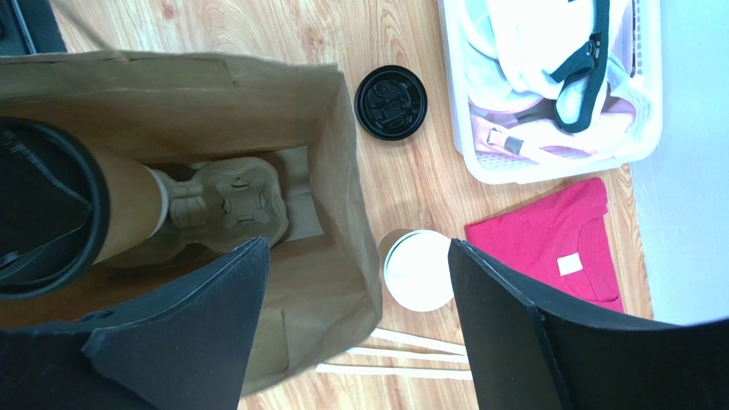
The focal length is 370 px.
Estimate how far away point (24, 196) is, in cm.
14.2
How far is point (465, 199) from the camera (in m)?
0.519
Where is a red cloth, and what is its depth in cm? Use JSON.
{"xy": [565, 230], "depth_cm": 53.2}
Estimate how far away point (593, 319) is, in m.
0.066
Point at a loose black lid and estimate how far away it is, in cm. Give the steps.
Pixel: (391, 101)
Edges: (390, 65), (390, 140)
Size in the image = 140 − 65 = 75 px
Real size ≈ 9.2 cm
Depth = focal length × real size / size in the image = 370 × 9.2 / 75 = 45.4 cm
